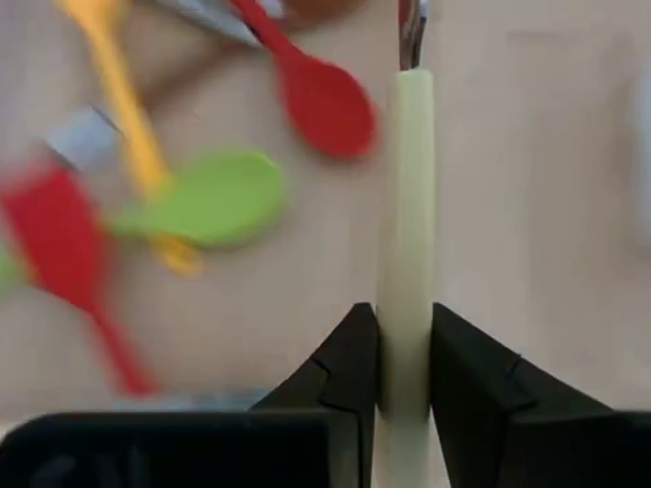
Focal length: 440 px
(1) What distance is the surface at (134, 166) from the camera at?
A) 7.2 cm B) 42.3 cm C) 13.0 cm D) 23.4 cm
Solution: D)
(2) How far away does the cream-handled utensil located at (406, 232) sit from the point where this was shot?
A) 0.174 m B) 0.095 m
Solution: B)
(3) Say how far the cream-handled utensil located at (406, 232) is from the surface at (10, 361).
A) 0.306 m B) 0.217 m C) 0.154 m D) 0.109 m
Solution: B)
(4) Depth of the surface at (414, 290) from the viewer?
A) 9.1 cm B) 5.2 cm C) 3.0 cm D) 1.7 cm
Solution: A)
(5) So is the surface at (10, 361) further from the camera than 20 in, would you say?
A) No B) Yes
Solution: A)
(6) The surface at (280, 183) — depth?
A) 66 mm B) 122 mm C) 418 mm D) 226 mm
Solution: D)
